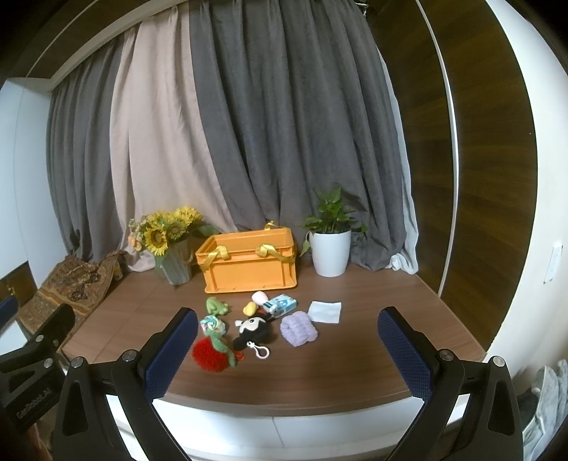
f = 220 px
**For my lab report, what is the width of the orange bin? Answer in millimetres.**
The span of the orange bin from edge to edge is 281 mm.

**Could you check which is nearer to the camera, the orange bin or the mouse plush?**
Checking the orange bin against the mouse plush, the one with less depth is the mouse plush.

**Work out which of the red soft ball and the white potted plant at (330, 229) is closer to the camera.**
Of the red soft ball and the white potted plant at (330, 229), nearest the camera position is the red soft ball.

